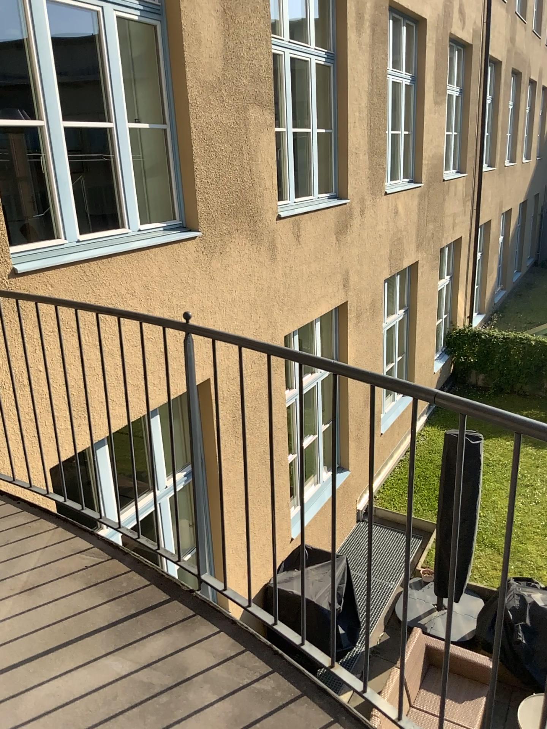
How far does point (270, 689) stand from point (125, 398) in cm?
258

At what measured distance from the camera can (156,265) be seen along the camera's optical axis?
461 centimetres

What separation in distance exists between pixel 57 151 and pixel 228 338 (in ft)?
9.24

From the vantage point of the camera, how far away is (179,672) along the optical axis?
6.25ft

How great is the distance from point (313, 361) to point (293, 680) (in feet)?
3.29

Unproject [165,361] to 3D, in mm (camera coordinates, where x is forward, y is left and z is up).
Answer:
(3539, 639, 4)

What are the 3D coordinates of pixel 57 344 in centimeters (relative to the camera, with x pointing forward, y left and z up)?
(381, 137, 11)

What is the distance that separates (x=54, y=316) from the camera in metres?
3.77

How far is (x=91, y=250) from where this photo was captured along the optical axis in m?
4.16

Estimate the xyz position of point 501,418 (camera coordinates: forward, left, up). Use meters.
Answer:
(1.22, -0.46, -0.11)

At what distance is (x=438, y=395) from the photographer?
1.31 m

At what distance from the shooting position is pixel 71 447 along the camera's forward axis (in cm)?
403

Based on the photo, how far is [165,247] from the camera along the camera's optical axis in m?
4.64

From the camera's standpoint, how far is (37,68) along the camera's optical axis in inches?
147

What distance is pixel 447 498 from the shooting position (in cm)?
136

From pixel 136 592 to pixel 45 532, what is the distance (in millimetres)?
639

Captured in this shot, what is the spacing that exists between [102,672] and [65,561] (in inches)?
25.2
